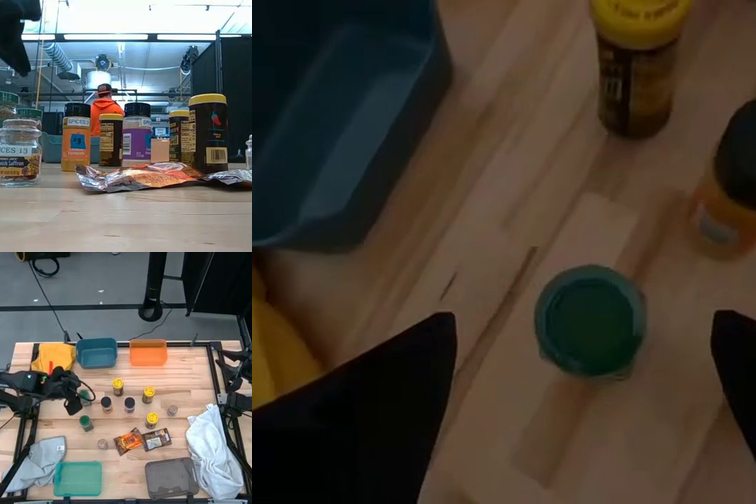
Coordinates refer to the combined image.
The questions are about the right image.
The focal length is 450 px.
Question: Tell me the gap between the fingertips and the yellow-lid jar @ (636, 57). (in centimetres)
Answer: 16.9 centimetres

